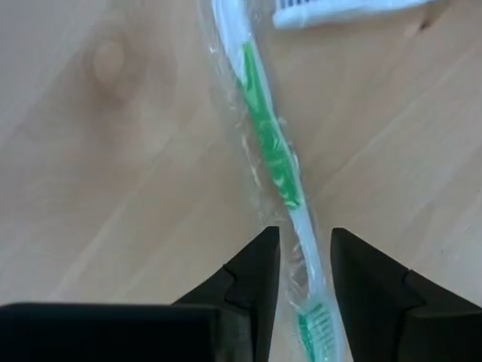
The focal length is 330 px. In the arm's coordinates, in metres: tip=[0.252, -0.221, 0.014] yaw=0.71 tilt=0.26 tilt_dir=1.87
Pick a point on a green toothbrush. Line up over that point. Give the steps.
Green toothbrush: pixel (270, 131)
Going straight down, the gripper lands at: (294, 226)
Error right in the picture: about -0.009 m
Error up in the picture: about 0.037 m
Picture right, in the arm's axes = (cos(yaw), sin(yaw)) = (cos(0.71), sin(0.71)) = (0.758, 0.652)
Picture up, in the arm's axes = (-sin(yaw), cos(yaw)) = (-0.652, 0.758)
Move = error right * picture right + error up * picture up = -0.009 * (0.758, 0.652) + 0.037 * (-0.652, 0.758) = (-0.031, 0.022) m
Target = tip + move = (0.252, -0.221) + (-0.031, 0.022) = (0.221, -0.199) m
Length of the move = sqrt((-0.031)^2 + 0.022^2) = 0.038 m
Already lined up (within 0.02 m)? 0.038 >= 0.02, so no
